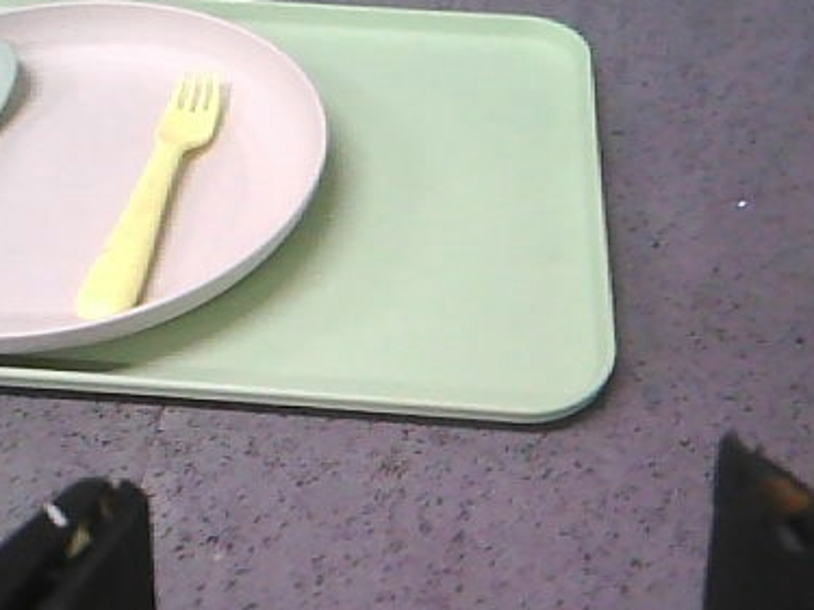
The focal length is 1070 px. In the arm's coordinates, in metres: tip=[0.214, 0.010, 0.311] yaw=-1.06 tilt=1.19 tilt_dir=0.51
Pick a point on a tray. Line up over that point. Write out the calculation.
Tray: at (452, 215)
Going straight down, the gripper lands: below the image
Gap right in the image ≈ 0.013 m
Gap up in the image ≈ 0.286 m
Image right, in the arm's axes = (cos(yaw), sin(yaw)) = (cos(-1.06), sin(-1.06)) = (0.489, -0.872)
Image up, in the arm's axes = (-sin(yaw), cos(yaw)) = (0.872, 0.489)
Move = gap right × image right + gap up × image up = 0.013 × (0.489, -0.872) + 0.286 × (0.872, 0.489) = (0.256, 0.129) m
Target = tip + move = (0.214, 0.010) + (0.256, 0.129) = (0.470, 0.139) m
Distance to move = √(0.256² + 0.129²) = 0.287 m
Lined up already (within 0.02 m)? 0.287 ≥ 0.02, so no
